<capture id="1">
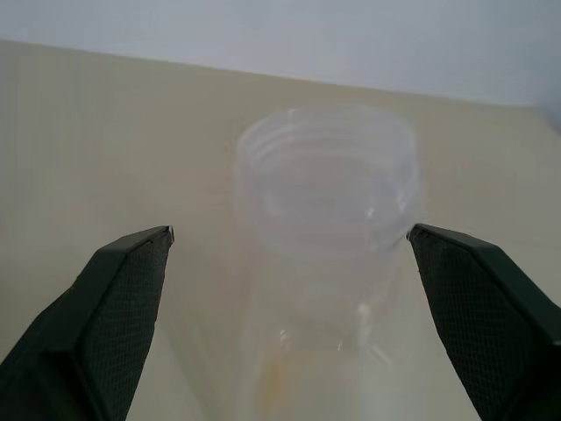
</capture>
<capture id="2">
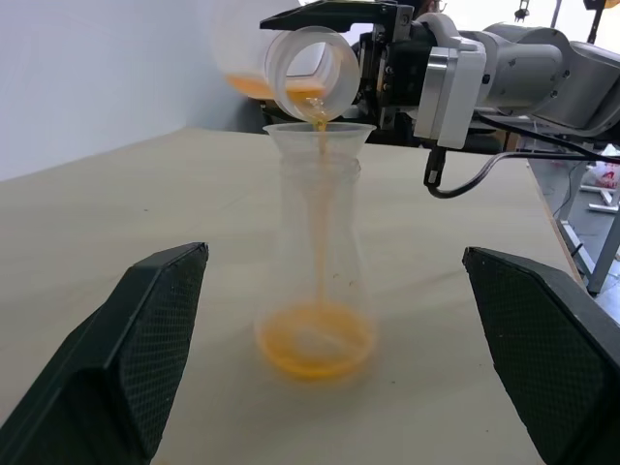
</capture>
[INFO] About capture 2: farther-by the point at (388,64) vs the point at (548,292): 15 cm
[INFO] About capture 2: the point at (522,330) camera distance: 8 cm
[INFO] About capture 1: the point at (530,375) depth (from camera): 6 cm
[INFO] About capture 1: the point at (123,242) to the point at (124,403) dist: 3 cm
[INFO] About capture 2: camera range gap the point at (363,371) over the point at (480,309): 15 cm
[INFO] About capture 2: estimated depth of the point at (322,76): 23 cm
